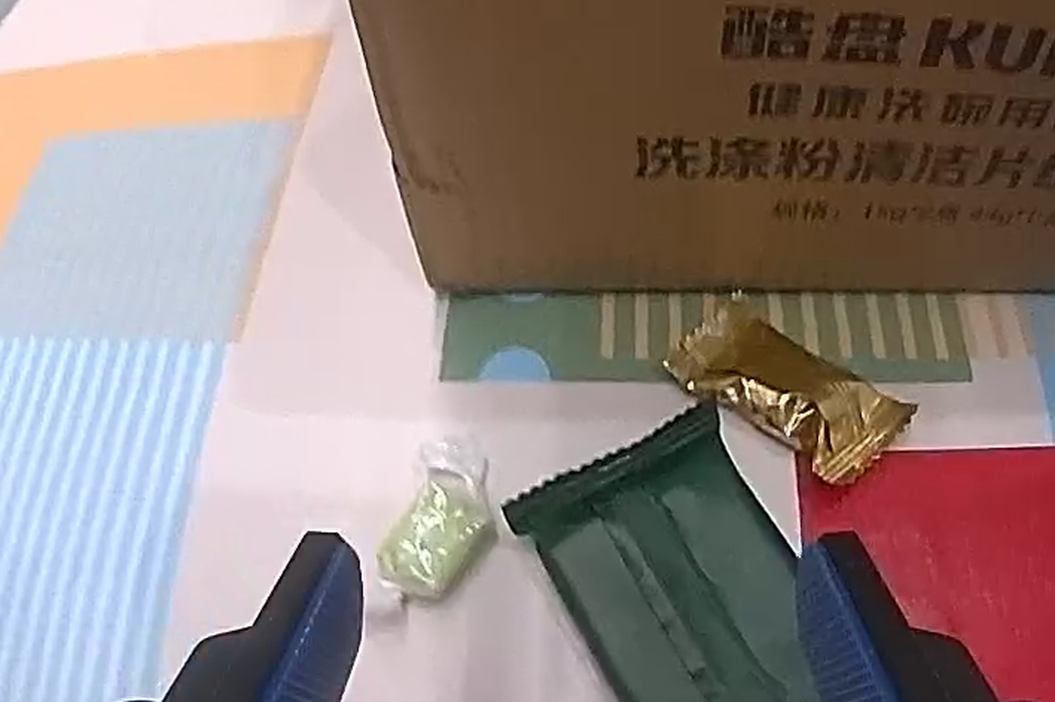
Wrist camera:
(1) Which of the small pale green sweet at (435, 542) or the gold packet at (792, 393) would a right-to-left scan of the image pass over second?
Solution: The small pale green sweet.
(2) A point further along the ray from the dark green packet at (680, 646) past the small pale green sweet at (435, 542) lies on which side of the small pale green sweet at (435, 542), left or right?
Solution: Left.
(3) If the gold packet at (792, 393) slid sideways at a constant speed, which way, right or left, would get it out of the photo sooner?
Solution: Right.
